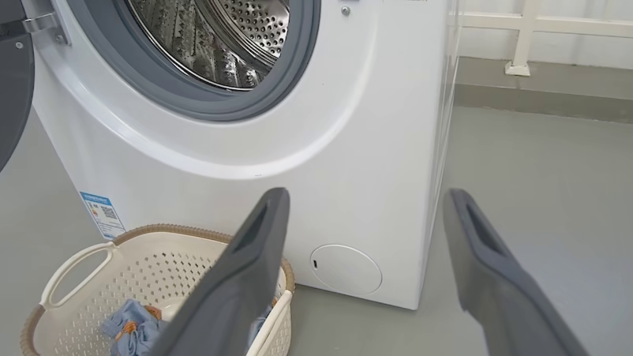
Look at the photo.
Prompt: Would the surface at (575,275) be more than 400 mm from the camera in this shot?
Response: yes

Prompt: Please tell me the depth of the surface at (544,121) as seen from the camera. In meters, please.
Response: approx. 0.993 m

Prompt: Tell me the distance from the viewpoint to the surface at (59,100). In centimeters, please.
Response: approx. 54.8 cm

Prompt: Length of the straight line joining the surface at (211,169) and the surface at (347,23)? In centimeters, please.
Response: approx. 27.8 cm

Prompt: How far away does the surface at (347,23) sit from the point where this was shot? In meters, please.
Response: approx. 0.356 m

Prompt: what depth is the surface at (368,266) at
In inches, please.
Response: approx. 20.9 in

